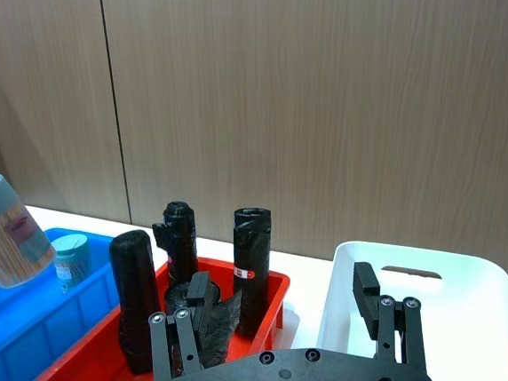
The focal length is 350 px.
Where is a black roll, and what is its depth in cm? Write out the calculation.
Position in the image: (130, 250)
Endpoints: (120, 303), (157, 299)
Size in pixels = √((157 - 120)² + (303 - 299)²) = 37 px
True size ≈ 3.8 cm
Depth = focal length · true size / size in pixels = 350 · 3.8 / 37 = 35.9 cm
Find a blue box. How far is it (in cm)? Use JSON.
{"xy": [38, 322], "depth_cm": 38.0}
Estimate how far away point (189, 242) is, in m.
0.45
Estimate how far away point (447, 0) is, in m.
0.46
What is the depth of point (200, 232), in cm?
70.1
